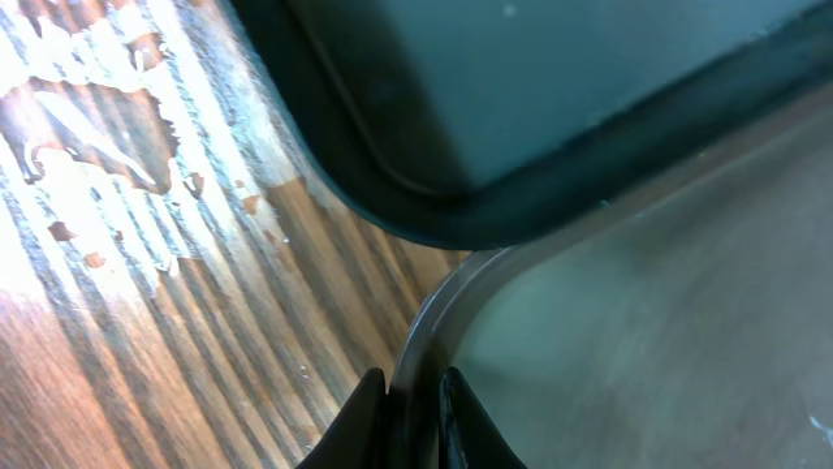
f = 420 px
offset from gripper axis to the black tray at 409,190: Left by 1 millimeter, up by 40 millimeters.
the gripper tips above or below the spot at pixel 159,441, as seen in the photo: Above.
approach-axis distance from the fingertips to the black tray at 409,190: 19 millimeters.
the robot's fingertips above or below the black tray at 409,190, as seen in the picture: Below.
